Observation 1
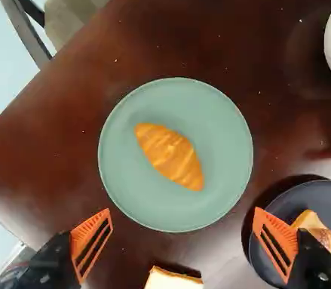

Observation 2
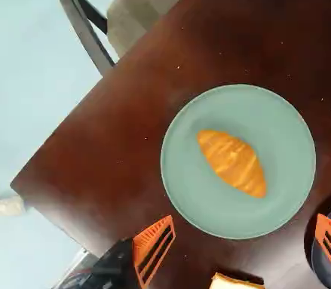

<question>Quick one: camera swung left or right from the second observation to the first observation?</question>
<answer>Right</answer>
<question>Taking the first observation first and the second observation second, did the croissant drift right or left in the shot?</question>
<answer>Right</answer>
